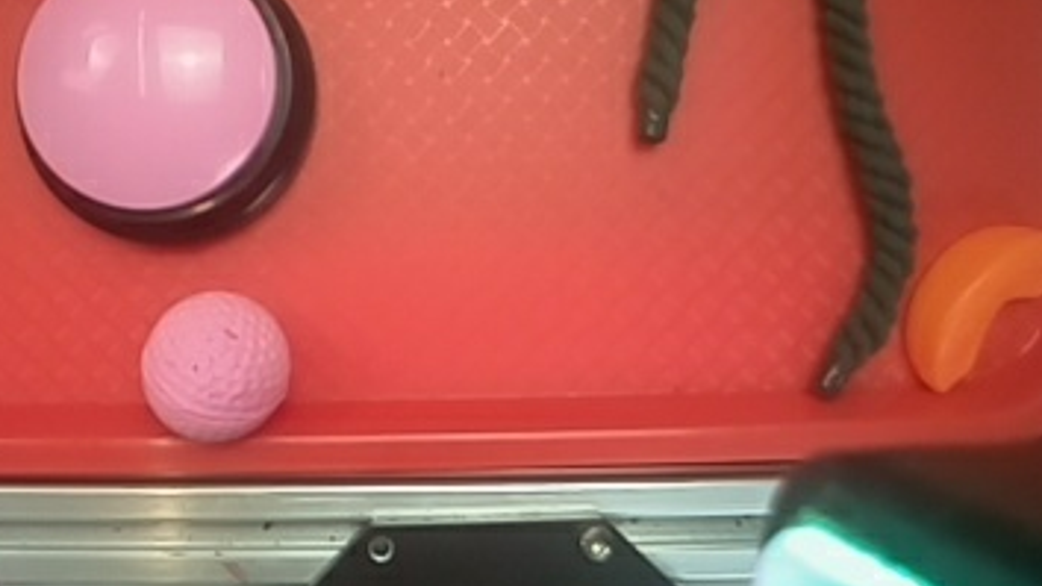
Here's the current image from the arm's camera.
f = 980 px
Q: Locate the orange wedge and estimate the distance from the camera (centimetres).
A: 981,298, 28.8 cm
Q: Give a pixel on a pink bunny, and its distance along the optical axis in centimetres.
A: no pink bunny in this image
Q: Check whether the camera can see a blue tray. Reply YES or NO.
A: NO
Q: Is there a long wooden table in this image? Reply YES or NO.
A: NO
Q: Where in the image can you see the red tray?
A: 395,399
